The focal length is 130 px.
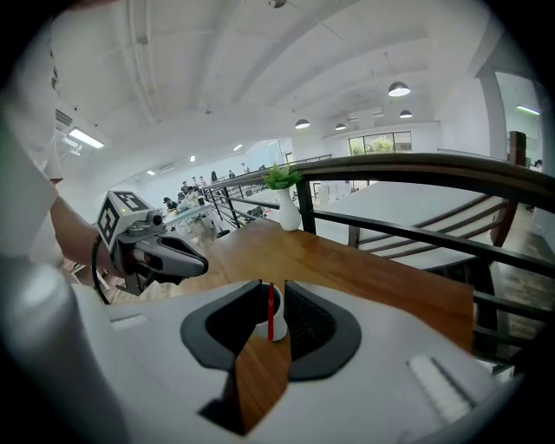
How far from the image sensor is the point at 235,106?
3723mm

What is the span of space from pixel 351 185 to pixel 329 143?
272.8cm

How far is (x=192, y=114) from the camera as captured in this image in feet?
10.420

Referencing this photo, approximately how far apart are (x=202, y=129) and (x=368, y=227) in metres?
5.121

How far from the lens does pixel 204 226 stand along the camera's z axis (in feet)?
11.729

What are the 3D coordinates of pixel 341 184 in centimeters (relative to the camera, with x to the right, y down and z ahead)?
(406.0, -210.4, 733.6)

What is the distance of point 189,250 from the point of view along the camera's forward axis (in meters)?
0.177

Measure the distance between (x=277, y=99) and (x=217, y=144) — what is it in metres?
2.851

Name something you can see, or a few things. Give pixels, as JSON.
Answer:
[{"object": "white cup", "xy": [279, 329]}, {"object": "thin red star stick", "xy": [270, 312]}]

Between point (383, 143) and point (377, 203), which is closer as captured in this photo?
point (377, 203)

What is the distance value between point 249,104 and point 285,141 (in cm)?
236.3

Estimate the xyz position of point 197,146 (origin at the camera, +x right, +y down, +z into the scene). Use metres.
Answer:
(-2.565, -2.392, 3.676)

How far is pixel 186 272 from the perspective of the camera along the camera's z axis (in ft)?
0.483

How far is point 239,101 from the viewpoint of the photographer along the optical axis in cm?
362.2

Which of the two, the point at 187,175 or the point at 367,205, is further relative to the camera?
the point at 187,175

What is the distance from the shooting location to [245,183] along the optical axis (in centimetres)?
109.5

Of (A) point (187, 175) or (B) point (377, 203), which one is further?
(A) point (187, 175)

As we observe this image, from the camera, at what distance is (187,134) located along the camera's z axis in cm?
336.7
